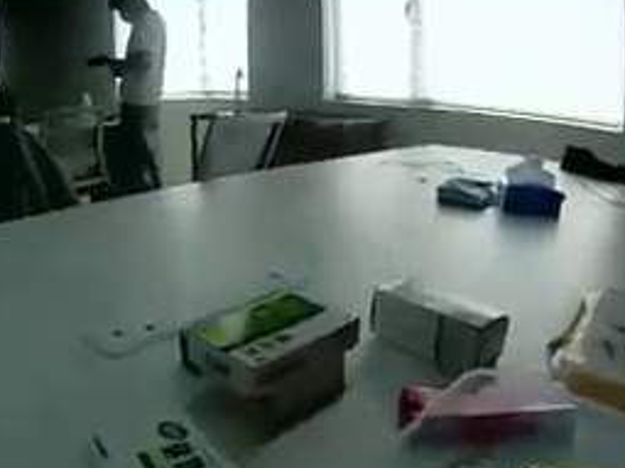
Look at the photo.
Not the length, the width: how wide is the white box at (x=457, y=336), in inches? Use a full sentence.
The white box at (x=457, y=336) is approximately 2.4 in in width.
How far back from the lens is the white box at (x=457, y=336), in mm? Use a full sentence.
Along the camera's viewing axis, the white box at (x=457, y=336) is 426 mm out.
